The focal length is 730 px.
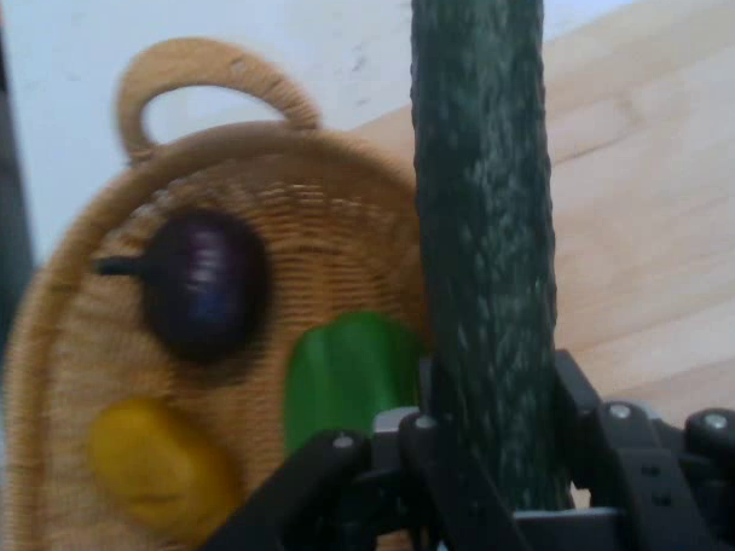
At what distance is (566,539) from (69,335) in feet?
1.145

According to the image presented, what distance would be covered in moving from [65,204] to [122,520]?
23.0cm

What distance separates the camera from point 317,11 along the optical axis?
0.468 meters

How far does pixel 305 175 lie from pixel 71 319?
15.2 centimetres

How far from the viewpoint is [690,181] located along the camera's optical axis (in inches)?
13.69

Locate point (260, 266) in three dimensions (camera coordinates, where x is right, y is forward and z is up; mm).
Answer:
(-55, 375, 5)

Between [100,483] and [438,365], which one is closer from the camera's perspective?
[438,365]

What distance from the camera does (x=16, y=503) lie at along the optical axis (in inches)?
14.52

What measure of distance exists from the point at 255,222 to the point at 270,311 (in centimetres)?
4.9

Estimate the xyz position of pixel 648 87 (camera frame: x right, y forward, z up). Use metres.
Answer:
(0.138, 0.364, 0.093)

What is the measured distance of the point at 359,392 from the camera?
32.0 centimetres

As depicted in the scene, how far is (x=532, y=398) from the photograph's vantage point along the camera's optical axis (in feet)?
0.512

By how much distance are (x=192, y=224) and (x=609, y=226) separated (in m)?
0.204

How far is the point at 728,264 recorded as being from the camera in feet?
1.102

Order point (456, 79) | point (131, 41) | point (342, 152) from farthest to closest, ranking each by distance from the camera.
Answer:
1. point (131, 41)
2. point (342, 152)
3. point (456, 79)

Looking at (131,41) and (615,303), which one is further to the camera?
(131,41)

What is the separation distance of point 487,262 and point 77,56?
0.475m

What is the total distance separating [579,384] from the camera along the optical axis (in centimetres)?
15.4

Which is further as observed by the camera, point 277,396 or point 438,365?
point 277,396

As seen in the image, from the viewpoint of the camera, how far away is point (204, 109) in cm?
48.1

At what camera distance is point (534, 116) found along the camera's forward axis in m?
0.163

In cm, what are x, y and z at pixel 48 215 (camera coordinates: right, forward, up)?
(-22.0, 50.8, 4.1)

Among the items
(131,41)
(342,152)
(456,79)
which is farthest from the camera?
(131,41)
